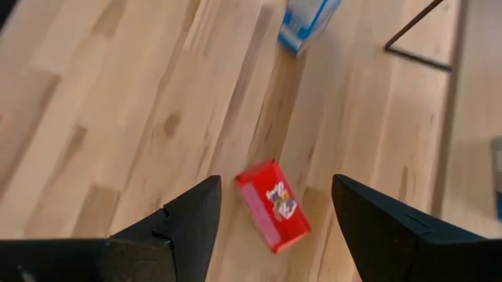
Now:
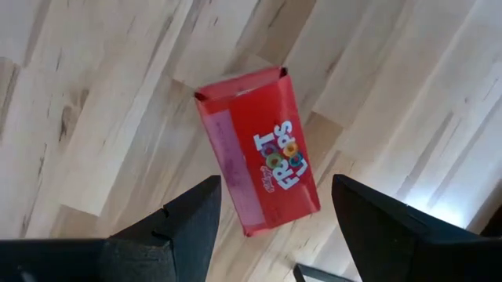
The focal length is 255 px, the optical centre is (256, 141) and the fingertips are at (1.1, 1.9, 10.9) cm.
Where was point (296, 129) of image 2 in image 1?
[286, 186]
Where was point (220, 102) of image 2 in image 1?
[246, 179]
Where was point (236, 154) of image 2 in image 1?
[258, 203]
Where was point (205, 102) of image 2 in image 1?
[239, 180]
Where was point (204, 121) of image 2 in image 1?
[240, 189]
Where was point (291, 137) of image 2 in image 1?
[284, 190]
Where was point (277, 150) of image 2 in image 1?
[278, 198]
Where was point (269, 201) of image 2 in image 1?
[280, 227]
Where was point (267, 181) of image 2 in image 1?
[277, 215]
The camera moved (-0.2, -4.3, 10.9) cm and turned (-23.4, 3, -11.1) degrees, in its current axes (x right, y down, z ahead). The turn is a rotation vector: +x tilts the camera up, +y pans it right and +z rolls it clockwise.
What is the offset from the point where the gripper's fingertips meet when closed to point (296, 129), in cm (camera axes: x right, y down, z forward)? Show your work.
In image 1: (286, 186)
Lens distortion: small
Corrected for the turn = (286, 186) rotated by (23.4, -3, 11.1) degrees = (274, 85)
Shift in y = 85 - 129 = -44 px
Pixels from centre = 85 - 141 = -56 px
Depth = (focal length × move down - pixels from centre × move ahead) / shift = (255 × (-4.3) - (-56) × 10.9) / (-44) = (-1096.5 - (-610.4)) / (-44) = -486.1 / (-44) = 11.0 cm
Right of the camera = (x - centre x) × depth / focal length = (296 - 256) × 11.0 / 255 = 1.7 cm
Down from the camera = (y - centre y) × depth / focal length = (129 - 141) × 11.0 / 255 = -0.5 cm
Offset = (right, down, depth) - fingertips = (1.7, -0.5, 11.0) - (1.1, 1.9, 10.9) = (0.6, -2.4, 0.1) cm
If I closed now, would that point be between the fingertips? no
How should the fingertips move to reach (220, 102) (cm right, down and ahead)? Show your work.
In image 1: (246, 179)
Lens distortion: small
Corrected for the turn = (246, 179) rotated by (23.4, -3, 11.1) degrees = (235, 70)
Shift in y = 70 - 102 = -32 px
Pixels from centre = 70 - 141 = -71 px
Depth = (focal length × move down - pixels from centre × move ahead) / shift = (255 × (-4.3) - (-71) × 10.9) / (-32) = (-1096.5 - (-773.9)) / (-32) = -322.6 / (-32) = 10.1 cm
Right of the camera = (x - centre x) × depth / focal length = (220 - 256) × 10.1 / 255 = -1.4 cm
Down from the camera = (y - centre y) × depth / focal length = (102 - 141) × 10.1 / 255 = -1.5 cm
Offset = (right, down, depth) - fingertips = (-1.4, -1.5, 10.1) - (1.1, 1.9, 10.9) = (-2.5, -3.4, -0.8) cm
If I closed now, would that point be between the fingertips? no
